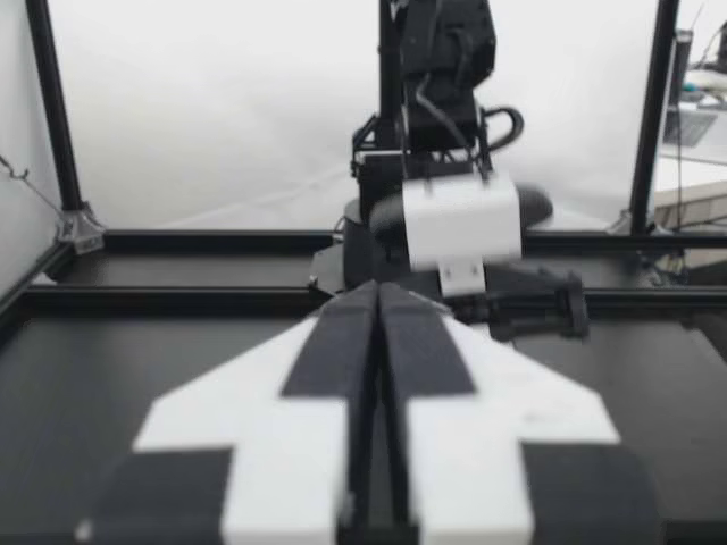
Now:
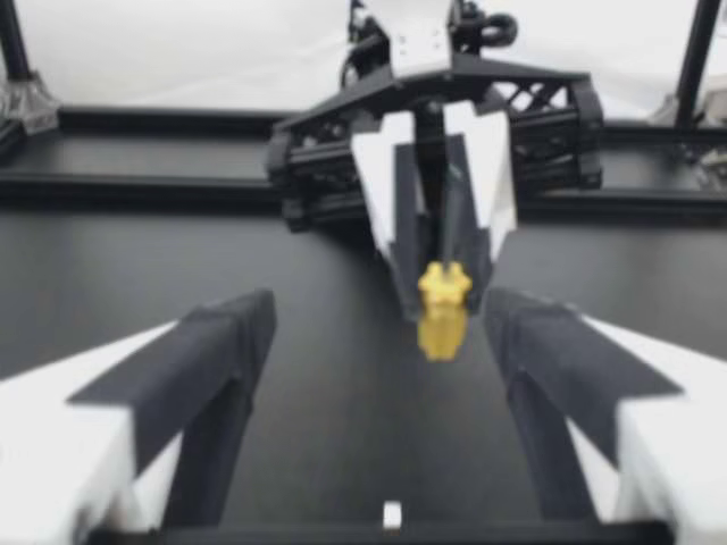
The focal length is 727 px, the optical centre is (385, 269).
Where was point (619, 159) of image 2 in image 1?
[586, 264]
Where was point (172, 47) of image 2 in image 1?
[200, 179]
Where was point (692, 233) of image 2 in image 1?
[645, 323]
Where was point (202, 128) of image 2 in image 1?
[227, 247]
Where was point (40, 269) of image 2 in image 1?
[97, 365]
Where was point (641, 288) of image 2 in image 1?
[601, 369]
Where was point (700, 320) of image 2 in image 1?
[649, 393]
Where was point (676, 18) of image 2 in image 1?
[624, 147]
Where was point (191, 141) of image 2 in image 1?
[218, 257]
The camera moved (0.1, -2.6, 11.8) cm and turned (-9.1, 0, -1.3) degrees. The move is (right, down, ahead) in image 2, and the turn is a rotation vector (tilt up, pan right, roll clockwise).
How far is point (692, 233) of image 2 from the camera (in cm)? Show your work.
Match in image 1: (645, 323)
Lens distortion: small
Without the rotation = (645, 323) rotated by (9.1, 0, 1.3) degrees = (645, 213)
Disparity in x = 645 - 692 = -47 px
Pixels from centre = 645 - 385 = 260 px
Depth = (focal length * move right - pixels from centre * move ahead) / disparity = (727 * 0.1 - 260 * 11.8) / (-47) = (72.7 - 3068) / (-47) = -2995.3 / (-47) = 63.7 cm
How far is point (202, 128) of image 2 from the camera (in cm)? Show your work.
Match in image 1: (227, 247)
Lens distortion: small
Without the rotation = (227, 247) rotated by (9.1, 0, 1.3) degrees = (226, 126)
Disparity in x = 226 - 202 = 24 px
Pixels from centre = 226 - 385 = -159 px
Depth = (focal length * move right - pixels from centre * move ahead) / disparity = (727 * 0.1 - (-159) * 11.8) / 24 = (72.7 - (-1876.2)) / 24 = 1948.9 / 24 = 81.2 cm
